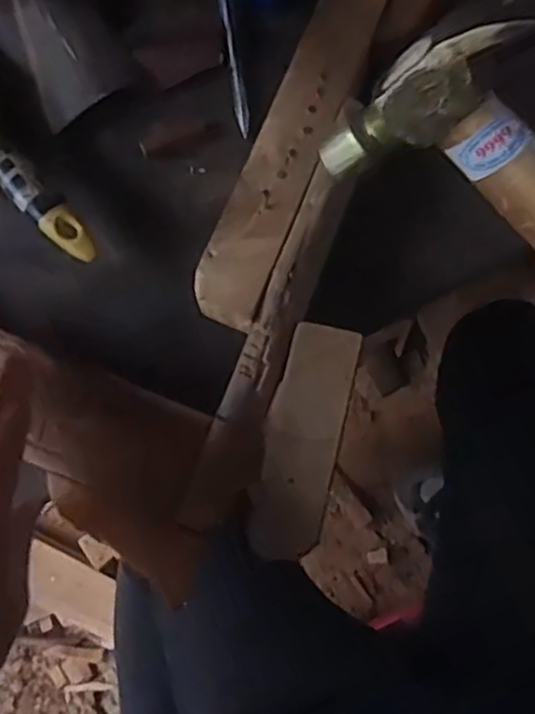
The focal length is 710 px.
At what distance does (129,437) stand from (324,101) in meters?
0.219

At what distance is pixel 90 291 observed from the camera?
1.422ft

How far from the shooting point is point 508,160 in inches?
11.10

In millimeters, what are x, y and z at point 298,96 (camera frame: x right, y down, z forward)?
(18, -151, 410)

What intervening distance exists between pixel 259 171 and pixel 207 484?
17.4cm

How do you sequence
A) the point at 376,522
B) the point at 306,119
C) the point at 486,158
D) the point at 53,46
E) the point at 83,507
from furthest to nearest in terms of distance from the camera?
the point at 376,522 → the point at 53,46 → the point at 306,119 → the point at 83,507 → the point at 486,158

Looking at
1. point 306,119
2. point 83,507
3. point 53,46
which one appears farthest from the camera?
point 53,46

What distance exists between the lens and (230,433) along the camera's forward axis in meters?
0.364

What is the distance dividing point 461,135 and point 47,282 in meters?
0.259

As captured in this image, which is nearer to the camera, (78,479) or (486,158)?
(486,158)

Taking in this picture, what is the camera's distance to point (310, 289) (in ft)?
1.298

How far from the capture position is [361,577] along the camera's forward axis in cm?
118.8

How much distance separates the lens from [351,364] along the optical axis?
373 mm

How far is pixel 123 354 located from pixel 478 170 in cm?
24.2

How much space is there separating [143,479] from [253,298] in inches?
4.33

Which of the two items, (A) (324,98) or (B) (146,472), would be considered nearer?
(B) (146,472)

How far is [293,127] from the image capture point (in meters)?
0.405

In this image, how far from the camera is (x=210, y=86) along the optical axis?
0.459 m

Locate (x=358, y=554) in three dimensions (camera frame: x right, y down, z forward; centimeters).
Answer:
(15.1, 32.7, 119.0)

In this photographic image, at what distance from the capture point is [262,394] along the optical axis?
1.217ft

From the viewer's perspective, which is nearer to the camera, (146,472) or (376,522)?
(146,472)

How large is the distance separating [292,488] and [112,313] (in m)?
0.161

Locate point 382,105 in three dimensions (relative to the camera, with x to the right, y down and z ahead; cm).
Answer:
(4.5, -9.7, 27.4)
